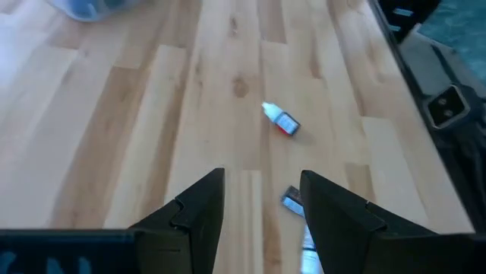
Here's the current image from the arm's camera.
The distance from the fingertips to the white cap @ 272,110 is 18 cm.
